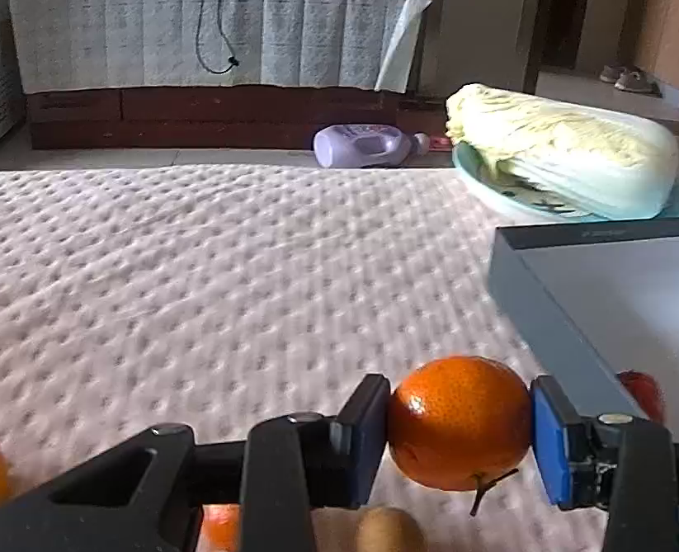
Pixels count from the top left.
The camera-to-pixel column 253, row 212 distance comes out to 44.6 centimeters.
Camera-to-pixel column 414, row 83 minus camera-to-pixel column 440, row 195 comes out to 156.0 centimeters.
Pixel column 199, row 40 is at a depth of 160.0 centimeters.
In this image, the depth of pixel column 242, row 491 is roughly 8.3 centimeters.
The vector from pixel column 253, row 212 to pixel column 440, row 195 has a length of 14.8 centimeters.
